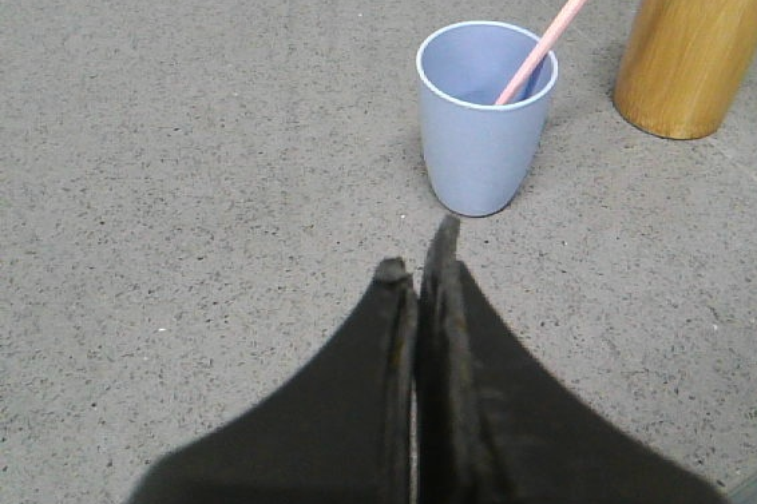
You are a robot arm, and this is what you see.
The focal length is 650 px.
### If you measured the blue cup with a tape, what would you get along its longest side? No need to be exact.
0.12 metres.

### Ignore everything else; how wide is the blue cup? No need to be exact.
0.07 metres.

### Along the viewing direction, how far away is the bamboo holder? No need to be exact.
0.42 metres.

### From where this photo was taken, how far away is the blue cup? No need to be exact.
0.36 metres.

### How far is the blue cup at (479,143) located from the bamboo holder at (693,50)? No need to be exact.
0.17 metres.

